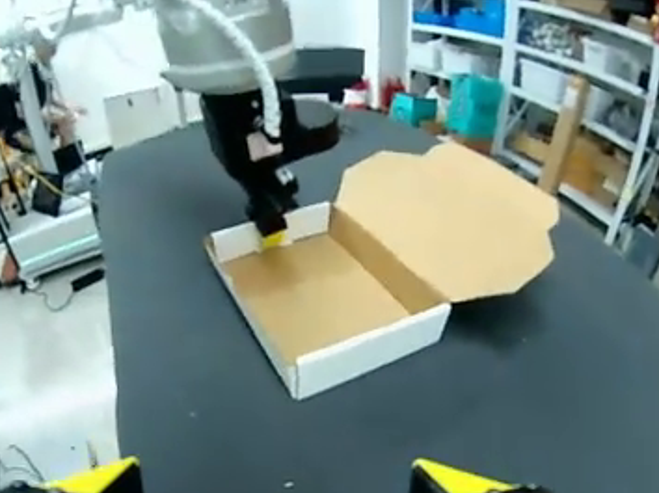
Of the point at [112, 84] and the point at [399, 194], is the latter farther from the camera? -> No.
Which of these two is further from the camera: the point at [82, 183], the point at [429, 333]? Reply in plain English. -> The farther one is the point at [82, 183].
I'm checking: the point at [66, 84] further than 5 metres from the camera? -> No.
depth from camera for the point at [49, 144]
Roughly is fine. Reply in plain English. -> Approximately 1.5 metres.
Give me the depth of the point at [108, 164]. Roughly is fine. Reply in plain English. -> Looks like 0.7 metres.
